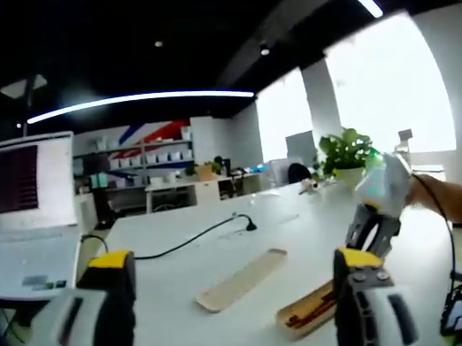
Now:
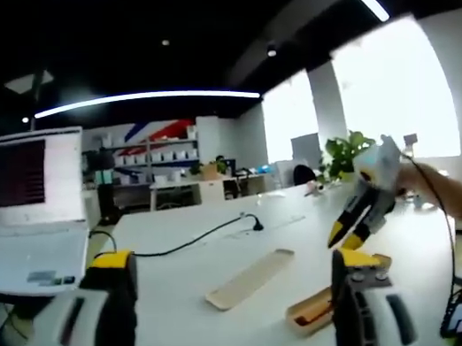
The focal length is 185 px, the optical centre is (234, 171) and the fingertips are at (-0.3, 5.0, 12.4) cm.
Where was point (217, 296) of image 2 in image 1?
[208, 298]
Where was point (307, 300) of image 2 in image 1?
[300, 301]
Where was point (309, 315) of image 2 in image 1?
[302, 314]
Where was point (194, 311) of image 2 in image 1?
[188, 313]
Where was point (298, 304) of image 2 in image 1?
[290, 306]
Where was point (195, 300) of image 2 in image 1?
[188, 302]
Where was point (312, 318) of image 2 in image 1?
[306, 317]
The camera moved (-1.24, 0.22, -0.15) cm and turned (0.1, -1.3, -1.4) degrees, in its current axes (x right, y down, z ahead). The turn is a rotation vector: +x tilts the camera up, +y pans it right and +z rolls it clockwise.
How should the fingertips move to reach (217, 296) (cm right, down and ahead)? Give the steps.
Same point in image 1: (208, 298)
Lens distortion: too large to triangulate
Estimated depth ≈ 27.4 cm
Right of the camera ≈ -3.0 cm
Down from the camera ≈ 22.2 cm
From the fingertips = (right, down, depth) - fingertips = (-3.0, 22.2, 27.4) - (-0.3, 5.0, 12.4) = (-2.7, 17.2, 15.0) cm
Would the fingertips close on that exact spot? no
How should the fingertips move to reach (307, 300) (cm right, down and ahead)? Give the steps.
Same point in image 1: (300, 301)
Lens distortion: too large to triangulate
Estimated depth ≈ 21.7 cm
Right of the camera ≈ 11.2 cm
Down from the camera ≈ 19.8 cm
From the fingertips = (right, down, depth) - fingertips = (11.2, 19.8, 21.7) - (-0.3, 5.0, 12.4) = (11.5, 14.8, 9.3) cm
Would the fingertips close on that exact spot? no
